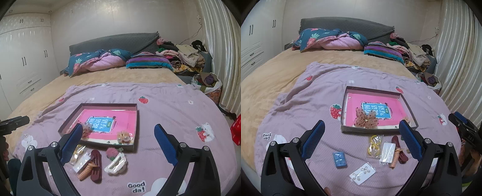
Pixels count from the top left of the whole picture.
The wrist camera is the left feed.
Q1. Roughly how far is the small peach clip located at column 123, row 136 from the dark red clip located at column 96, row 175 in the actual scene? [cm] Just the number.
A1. 15.6

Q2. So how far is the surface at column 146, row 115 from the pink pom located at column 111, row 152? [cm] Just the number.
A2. 22.4

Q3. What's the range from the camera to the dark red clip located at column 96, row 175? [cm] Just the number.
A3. 19.2

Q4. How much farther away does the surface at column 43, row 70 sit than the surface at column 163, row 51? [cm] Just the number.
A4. 44.1

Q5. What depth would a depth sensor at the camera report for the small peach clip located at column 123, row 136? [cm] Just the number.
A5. 29.6

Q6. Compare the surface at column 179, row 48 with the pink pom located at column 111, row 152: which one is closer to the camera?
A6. pink pom located at column 111, row 152

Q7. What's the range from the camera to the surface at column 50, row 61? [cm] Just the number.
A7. 207.3

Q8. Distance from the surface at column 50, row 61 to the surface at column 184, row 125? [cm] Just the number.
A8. 312.2

